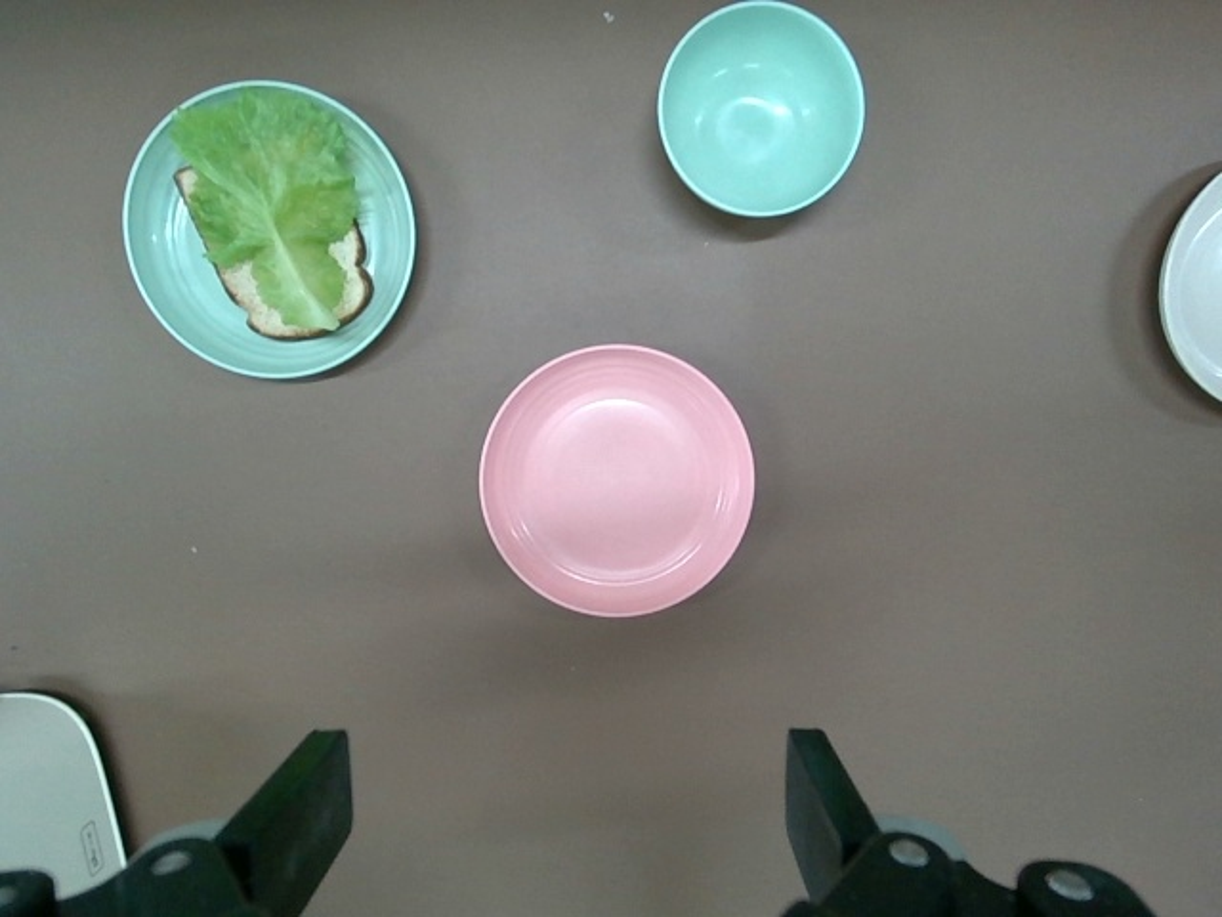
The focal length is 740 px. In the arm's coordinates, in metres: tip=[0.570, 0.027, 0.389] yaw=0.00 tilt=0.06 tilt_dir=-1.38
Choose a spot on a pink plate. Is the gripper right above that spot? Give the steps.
Pink plate: at (617, 469)
Spot straight below the gripper: (597, 471)
Error right in the picture ≈ 0.015 m
Error up in the picture ≈ 0.002 m
Picture right, in the arm's axes = (cos(yaw), sin(yaw)) = (cos(0.00), sin(0.00)) = (1.000, 0.000)
Picture up, in the arm's axes = (-sin(yaw), cos(yaw)) = (0.000, 1.000)
Move = error right · picture right + error up · picture up = 0.015 · (1.000, 0.000) + 0.002 · (0.000, 1.000) = (0.015, 0.002) m
Goal = tip + move = (0.570, 0.027) + (0.015, 0.002) = (0.585, 0.029) m
Distance to move = √(0.015² + 0.002²) = 0.015 m
Lined up (within 0.02 m)? 0.015 < 0.02, so yes
